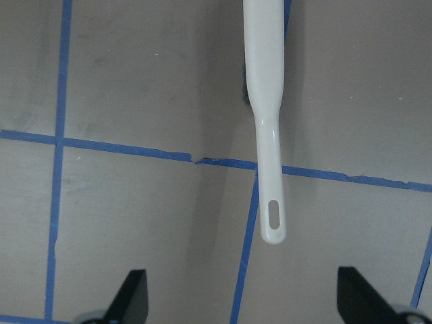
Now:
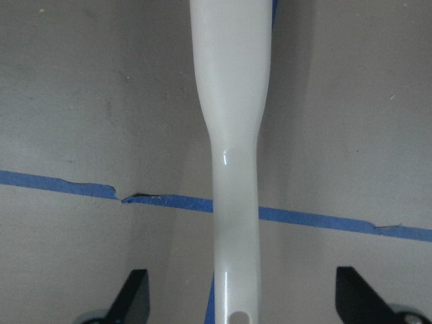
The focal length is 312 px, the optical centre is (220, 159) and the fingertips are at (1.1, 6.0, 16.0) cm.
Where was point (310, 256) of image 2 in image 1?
[309, 196]
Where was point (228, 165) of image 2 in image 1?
[265, 128]
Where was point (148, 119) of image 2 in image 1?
[212, 113]
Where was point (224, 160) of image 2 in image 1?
[262, 126]
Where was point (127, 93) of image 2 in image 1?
[201, 98]
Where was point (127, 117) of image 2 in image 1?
[200, 112]
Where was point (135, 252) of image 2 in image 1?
[202, 195]
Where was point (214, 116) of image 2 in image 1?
[256, 100]
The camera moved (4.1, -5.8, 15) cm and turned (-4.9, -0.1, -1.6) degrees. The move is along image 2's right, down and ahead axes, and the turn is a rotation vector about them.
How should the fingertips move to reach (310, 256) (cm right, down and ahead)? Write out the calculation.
Match in image 1: (309, 196)
Lens distortion: small
With the camera's turn undone = (309, 196) rotated by (4.9, 0.1, 1.6) degrees = (308, 172)
Disparity in y = 172 − 256 = -84 px
Pixels from centre = 172 − 159 = 13 px
Depth = (focal length × move down − pixels from centre × move ahead) / disparity = (312 × (-5.8) − 13 × 15) / (-84) = (-1809.6 − 195) / (-84) = -2004.6 / (-84) = 23.9 cm
Right of the camera = (x − centre x) × depth / focal length = (310 − 220) × 23.9 / 312 = 6.9 cm
Down from the camera = (y − centre y) × depth / focal length = (256 − 159) × 23.9 / 312 = 7.4 cm
From the fingertips = (right, down, depth) − fingertips = (6.9, 7.4, 23.9) − (1.1, 6.0, 16.0) = (5.8, 1.4, 7.9) cm
Would the fingertips close on that exact spot? no
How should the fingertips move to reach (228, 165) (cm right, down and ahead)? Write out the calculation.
Match in image 1: (265, 128)
Lens distortion: small
With the camera's turn undone = (265, 128) rotated by (4.9, 0.1, 1.6) degrees = (267, 102)
Disparity in y = 102 − 165 = -63 px
Pixels from centre = 102 − 159 = -57 px
Depth = (focal length × move down − pixels from centre × move ahead) / disparity = (312 × (-5.8) − (-57) × 15) / (-63) = (-1809.6 − (-855)) / (-63) = -954.6 / (-63) = 15.2 cm
Right of the camera = (x − centre x) × depth / focal length = (228 − 220) × 15.2 / 312 = 0.4 cm
Down from the camera = (y − centre y) × depth / focal length = (165 − 159) × 15.2 / 312 = 0.3 cm
From the fingertips = (right, down, depth) − fingertips = (0.4, 0.3, 15.2) − (1.1, 6.0, 16.0) = (-0.7, -5.7, -0.8) cm
Would the fingertips close on that exact spot? no
